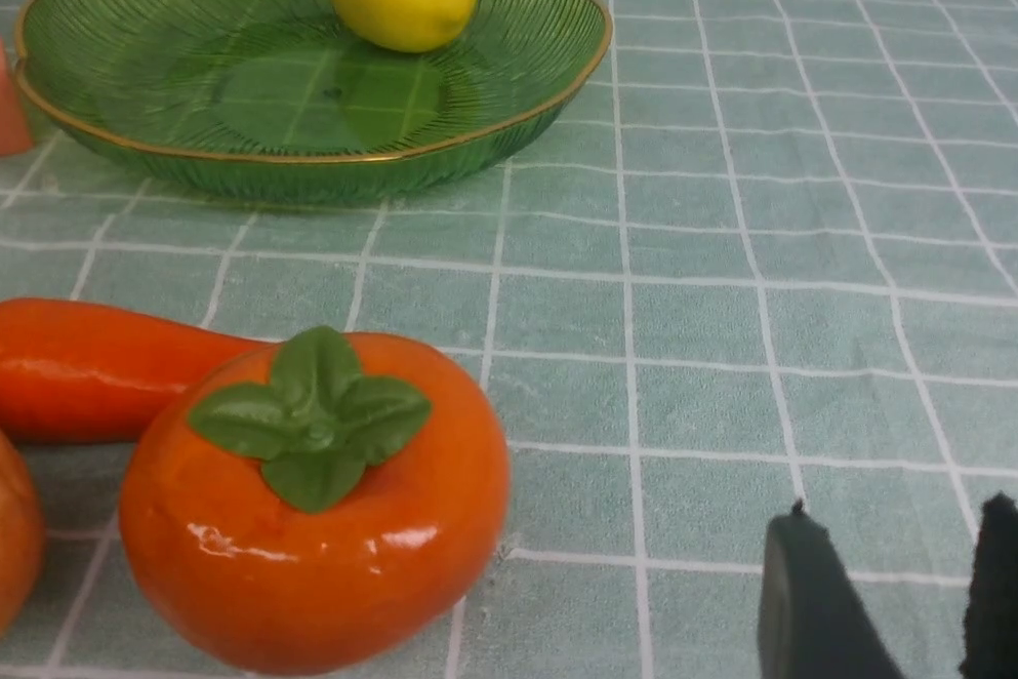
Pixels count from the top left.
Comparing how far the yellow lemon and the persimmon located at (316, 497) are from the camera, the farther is the yellow lemon.
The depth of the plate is 17.3 inches.
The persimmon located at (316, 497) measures 3.5 inches across.
